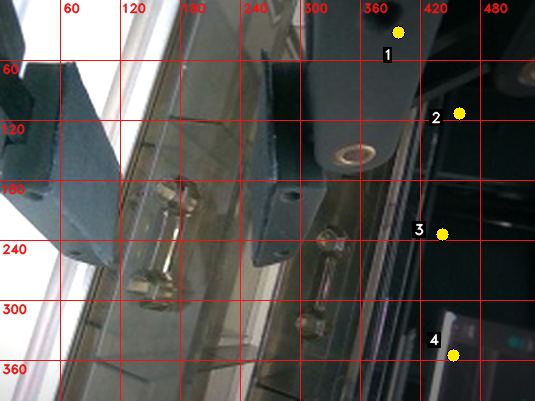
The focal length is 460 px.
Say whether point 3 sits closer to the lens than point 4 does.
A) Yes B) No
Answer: B) No
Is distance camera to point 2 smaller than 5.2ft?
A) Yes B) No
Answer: A) Yes
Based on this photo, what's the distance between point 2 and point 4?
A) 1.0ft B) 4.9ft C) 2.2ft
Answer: C) 2.2ft
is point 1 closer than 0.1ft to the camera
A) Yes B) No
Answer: B) No
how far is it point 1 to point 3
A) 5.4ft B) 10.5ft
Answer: A) 5.4ft
